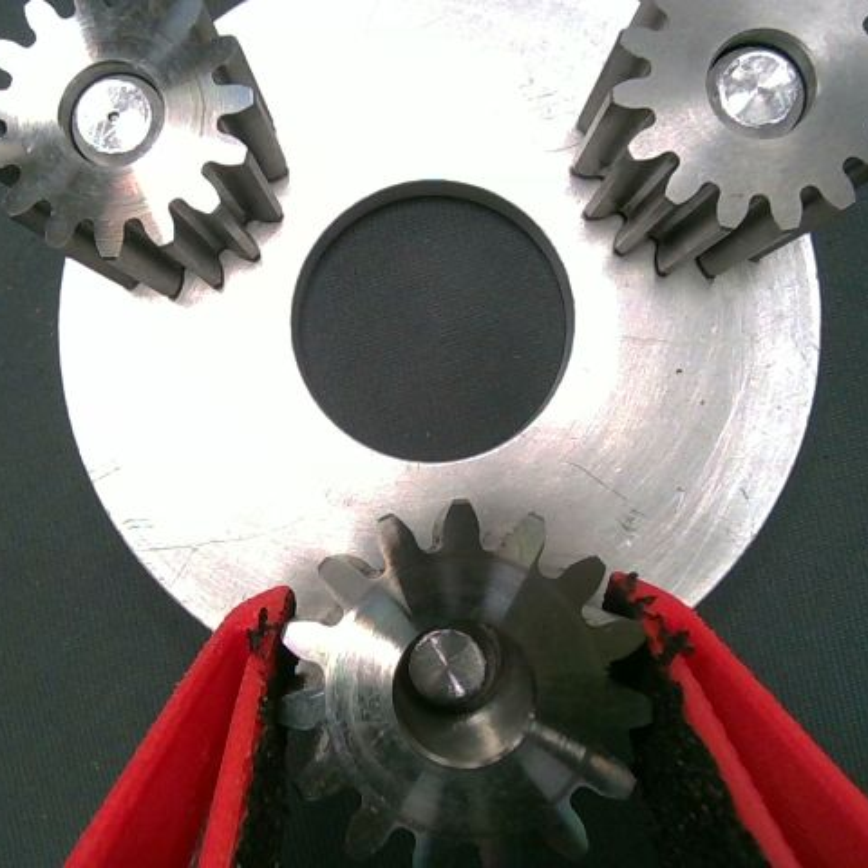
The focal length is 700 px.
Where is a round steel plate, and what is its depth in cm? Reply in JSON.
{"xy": [655, 462], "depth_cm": 12.6}
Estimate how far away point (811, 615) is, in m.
0.130
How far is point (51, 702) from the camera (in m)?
0.133
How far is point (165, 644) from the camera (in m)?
0.132
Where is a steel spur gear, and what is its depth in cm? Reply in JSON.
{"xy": [136, 152], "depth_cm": 10.2}
